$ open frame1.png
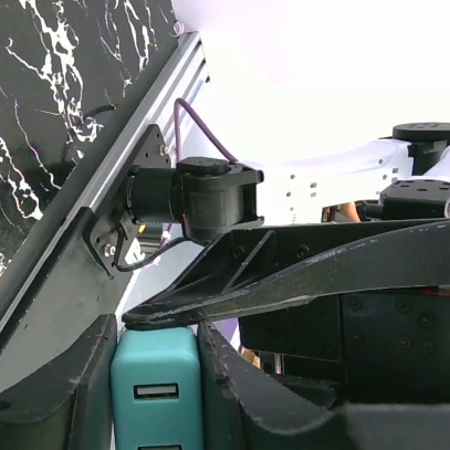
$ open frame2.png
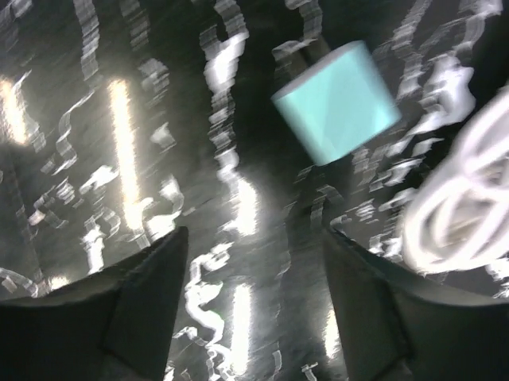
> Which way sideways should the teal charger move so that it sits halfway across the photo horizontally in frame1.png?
right
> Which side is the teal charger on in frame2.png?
right
